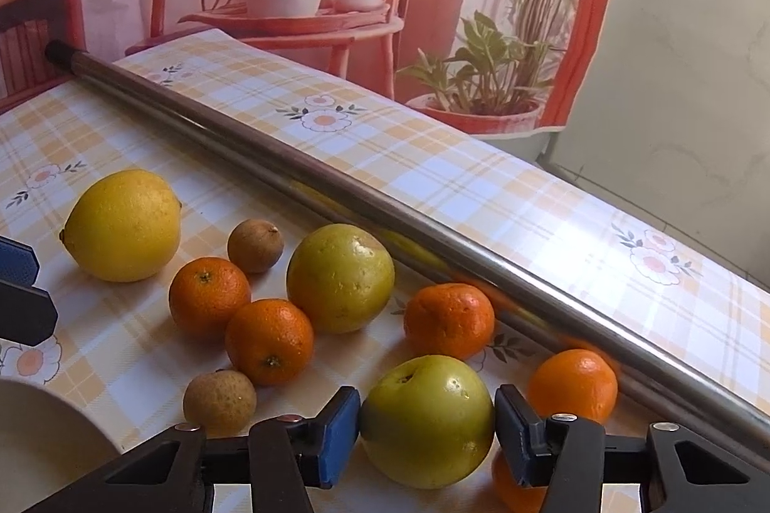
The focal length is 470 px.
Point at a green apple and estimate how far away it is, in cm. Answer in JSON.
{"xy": [427, 421], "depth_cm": 12.3}
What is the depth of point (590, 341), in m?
0.199
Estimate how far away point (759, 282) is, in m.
1.123
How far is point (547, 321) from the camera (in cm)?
20.7
